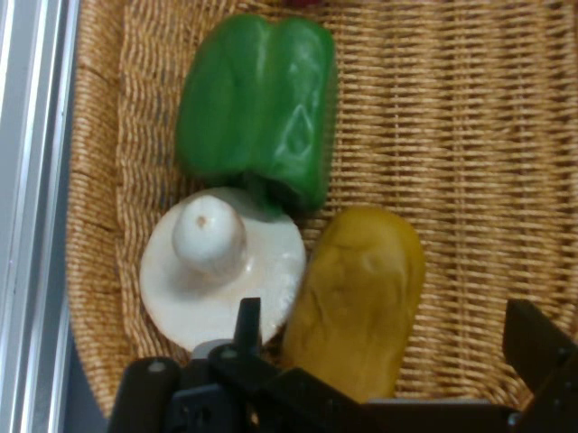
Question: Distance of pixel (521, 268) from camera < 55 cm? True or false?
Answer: True.

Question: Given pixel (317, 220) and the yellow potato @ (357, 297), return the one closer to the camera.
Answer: yellow potato @ (357, 297)

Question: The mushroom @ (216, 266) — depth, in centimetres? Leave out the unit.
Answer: 20.7

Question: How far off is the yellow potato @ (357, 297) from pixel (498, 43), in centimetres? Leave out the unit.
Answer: 14.6

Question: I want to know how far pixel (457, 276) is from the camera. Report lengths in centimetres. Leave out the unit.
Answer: 25.2

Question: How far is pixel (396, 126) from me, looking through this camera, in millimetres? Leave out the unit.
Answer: 268

